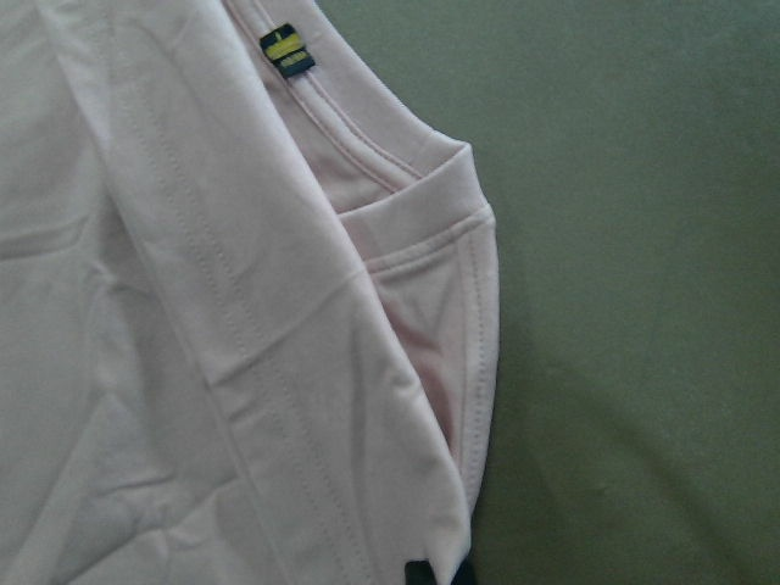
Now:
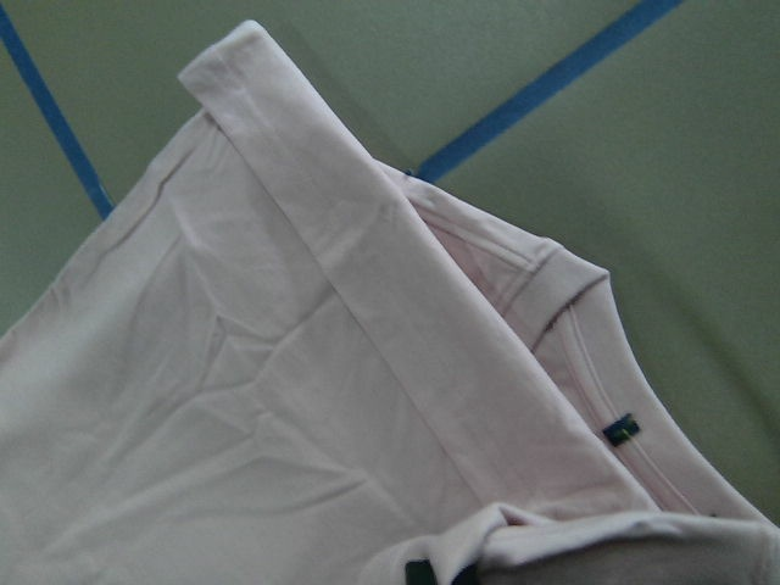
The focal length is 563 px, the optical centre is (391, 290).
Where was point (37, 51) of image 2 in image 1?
out of view
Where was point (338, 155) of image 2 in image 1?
out of view
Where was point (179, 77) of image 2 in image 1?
out of view
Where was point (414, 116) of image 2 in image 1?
out of view
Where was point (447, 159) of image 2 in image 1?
out of view
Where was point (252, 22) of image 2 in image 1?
out of view
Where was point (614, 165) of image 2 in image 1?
out of view
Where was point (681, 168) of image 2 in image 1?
out of view
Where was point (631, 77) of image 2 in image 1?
out of view
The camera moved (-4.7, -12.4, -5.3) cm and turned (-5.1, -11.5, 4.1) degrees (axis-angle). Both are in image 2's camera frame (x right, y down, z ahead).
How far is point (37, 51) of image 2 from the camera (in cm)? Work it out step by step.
Same point in image 1: out of view, so can't triangulate
Depth ≈ 29.4 cm
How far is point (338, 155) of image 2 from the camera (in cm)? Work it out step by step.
Same point in image 1: out of view, so can't triangulate
Depth ≈ 24.2 cm
